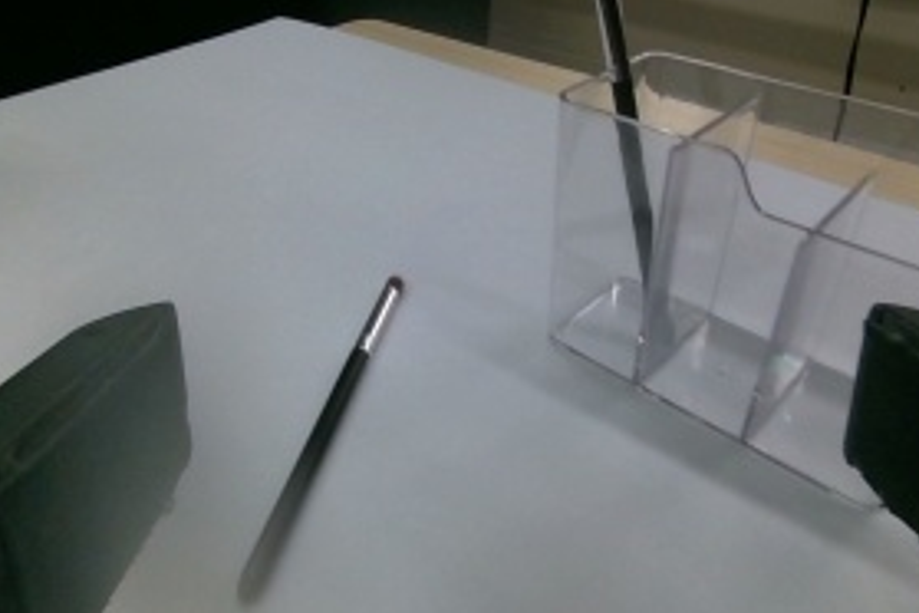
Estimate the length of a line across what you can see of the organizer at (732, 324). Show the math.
Actual span ≈ 11.4 cm
Opposite edges: (668, 399), (834, 92)
Span in pixels = sqrt((834 - 668)^2 + (399 - 92)^2) = 349 px
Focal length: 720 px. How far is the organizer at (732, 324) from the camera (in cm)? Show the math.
Depth = focal length * actual span / span in pixels = 720 * 11.4 / 349 = 23.5 cm
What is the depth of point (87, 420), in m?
0.069
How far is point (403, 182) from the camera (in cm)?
39.3
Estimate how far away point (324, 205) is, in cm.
37.6
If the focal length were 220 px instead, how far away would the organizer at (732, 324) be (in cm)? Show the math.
Depth = focal length * actual span / span in pixels = 220 * 11.4 / 349 = 7.2 cm
